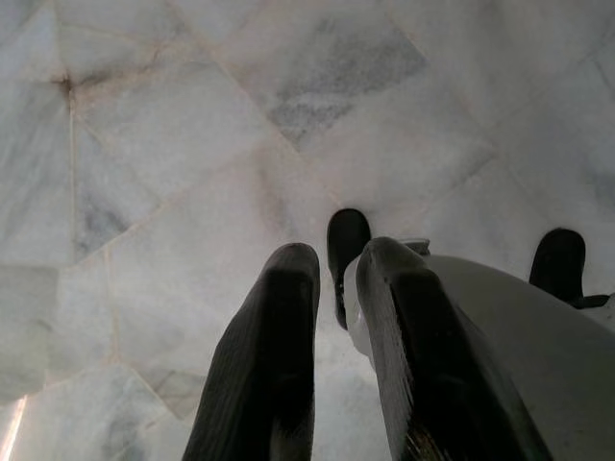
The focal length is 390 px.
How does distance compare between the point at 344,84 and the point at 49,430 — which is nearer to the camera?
the point at 344,84

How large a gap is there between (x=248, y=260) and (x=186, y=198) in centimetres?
15.2

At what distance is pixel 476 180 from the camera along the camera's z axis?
0.639m

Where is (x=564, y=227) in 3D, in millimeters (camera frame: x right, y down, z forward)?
(417, -6, 635)

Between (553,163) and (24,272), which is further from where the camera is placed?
(24,272)

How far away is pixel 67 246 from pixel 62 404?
0.295 metres

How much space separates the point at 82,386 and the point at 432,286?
32.41 inches

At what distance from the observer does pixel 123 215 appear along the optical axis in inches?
26.99

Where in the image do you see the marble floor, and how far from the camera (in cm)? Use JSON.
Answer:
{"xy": [173, 144], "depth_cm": 67.0}

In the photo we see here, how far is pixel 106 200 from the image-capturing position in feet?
2.250

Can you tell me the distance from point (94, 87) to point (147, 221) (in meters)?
0.249

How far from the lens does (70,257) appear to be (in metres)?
0.698

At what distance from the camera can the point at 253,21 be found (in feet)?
2.123

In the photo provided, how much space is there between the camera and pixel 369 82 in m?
0.641

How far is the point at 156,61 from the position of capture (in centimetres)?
66.3

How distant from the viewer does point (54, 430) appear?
72.2 cm

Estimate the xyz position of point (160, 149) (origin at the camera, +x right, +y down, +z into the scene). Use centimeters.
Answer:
(-25.7, -14.1, 67.2)
